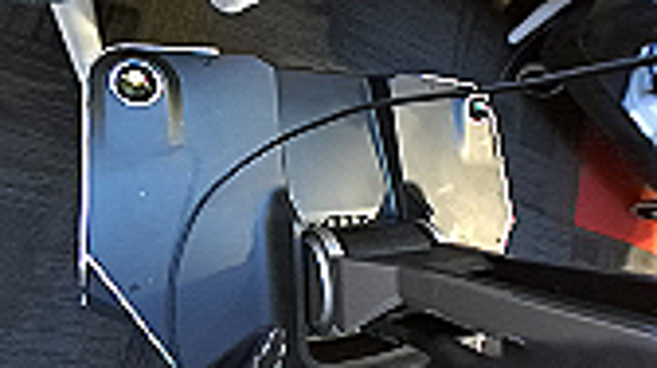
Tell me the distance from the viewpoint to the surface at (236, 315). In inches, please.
16.3 in
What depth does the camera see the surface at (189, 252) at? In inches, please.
15.9 in
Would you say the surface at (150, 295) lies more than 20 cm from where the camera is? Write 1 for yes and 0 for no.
1
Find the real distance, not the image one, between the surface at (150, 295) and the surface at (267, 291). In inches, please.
5.1 in
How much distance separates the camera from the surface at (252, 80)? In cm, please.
47.1 cm
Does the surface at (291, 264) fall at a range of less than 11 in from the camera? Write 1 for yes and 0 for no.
0
